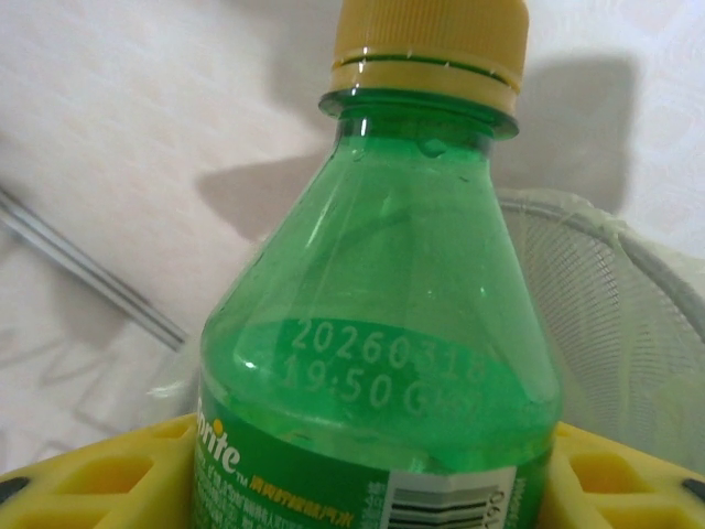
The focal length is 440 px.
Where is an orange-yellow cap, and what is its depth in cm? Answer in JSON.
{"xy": [456, 49], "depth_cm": 7.1}
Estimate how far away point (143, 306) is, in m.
0.758
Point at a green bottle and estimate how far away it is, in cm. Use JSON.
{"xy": [380, 390], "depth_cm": 5.7}
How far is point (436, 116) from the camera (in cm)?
7.4
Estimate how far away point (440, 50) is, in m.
0.071
